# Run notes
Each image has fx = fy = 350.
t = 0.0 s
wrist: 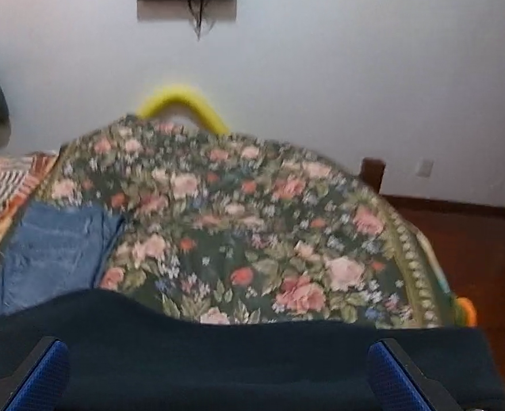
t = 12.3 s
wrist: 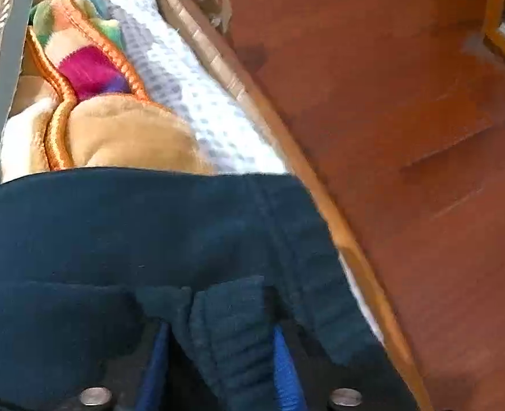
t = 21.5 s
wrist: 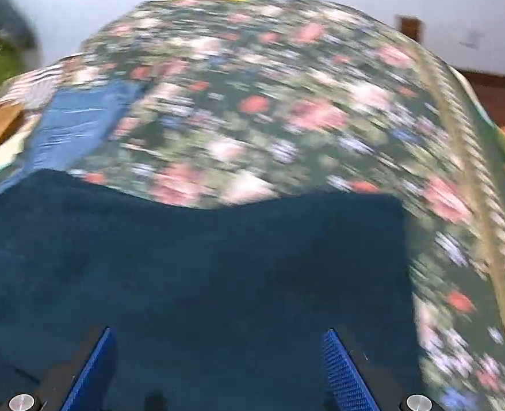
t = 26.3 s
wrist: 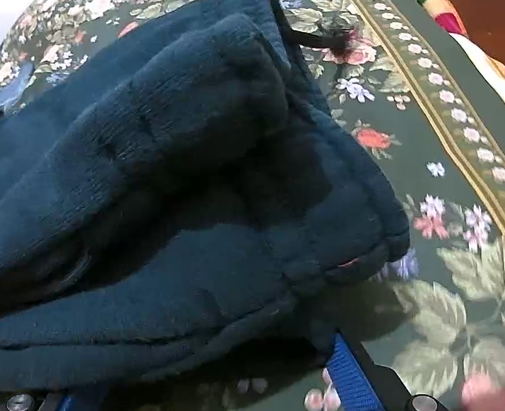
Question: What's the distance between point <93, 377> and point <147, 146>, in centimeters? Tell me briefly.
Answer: They're about 5.7 centimeters apart.

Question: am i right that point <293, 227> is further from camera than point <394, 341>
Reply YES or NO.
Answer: NO

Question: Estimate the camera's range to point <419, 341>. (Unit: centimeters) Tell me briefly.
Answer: Roughly 11.2 centimeters from the viewpoint.

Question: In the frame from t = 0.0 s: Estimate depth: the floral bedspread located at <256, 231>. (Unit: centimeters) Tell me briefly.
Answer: The depth is 49.6 centimeters.

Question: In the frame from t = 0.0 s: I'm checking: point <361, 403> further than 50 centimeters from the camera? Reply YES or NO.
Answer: NO

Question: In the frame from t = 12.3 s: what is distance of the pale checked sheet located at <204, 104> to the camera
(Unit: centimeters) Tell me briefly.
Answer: Approximately 25.4 centimeters.

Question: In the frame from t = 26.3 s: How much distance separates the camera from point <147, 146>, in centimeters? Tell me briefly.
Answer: The camera is 7.5 centimeters from point <147, 146>.

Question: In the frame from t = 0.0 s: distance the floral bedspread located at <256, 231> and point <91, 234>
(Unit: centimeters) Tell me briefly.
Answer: 27.4 centimeters

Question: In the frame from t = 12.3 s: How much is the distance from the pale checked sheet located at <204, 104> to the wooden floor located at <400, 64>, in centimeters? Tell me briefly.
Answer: They're about 74.2 centimeters apart.

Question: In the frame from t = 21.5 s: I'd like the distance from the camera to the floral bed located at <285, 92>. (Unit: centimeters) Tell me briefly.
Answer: 40.1 centimeters from the camera.

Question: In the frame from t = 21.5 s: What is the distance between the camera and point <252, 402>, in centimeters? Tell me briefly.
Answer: About 15.1 centimeters from the camera.

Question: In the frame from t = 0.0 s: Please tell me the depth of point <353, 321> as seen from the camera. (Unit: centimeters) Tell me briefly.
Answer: That's 39.3 centimeters.

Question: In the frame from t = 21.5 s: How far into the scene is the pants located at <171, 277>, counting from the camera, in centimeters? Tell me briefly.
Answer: Somewhere near 21.0 centimeters.

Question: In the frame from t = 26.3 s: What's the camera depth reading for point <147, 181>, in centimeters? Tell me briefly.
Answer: Its depth is about 8.0 centimeters.

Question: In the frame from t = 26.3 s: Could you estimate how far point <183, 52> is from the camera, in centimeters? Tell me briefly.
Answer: About 7.1 centimeters.

